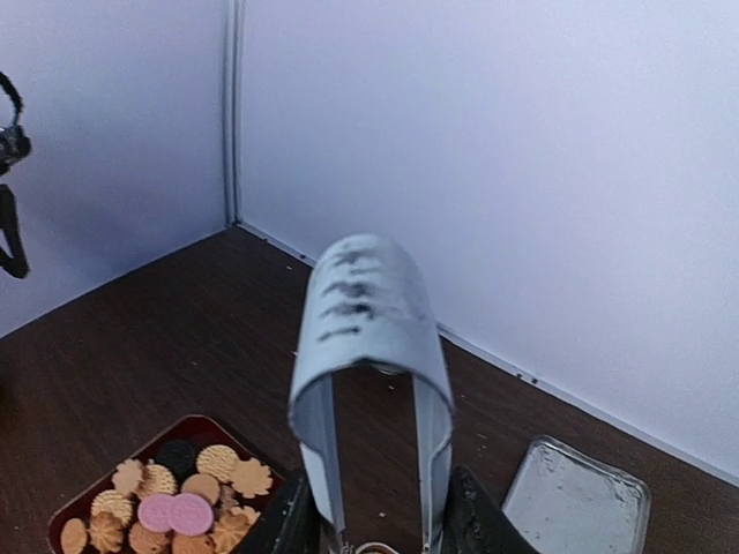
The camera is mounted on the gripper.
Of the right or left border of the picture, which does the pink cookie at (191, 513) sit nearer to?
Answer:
Left.
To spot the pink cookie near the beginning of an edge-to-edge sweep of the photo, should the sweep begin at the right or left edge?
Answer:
Left.
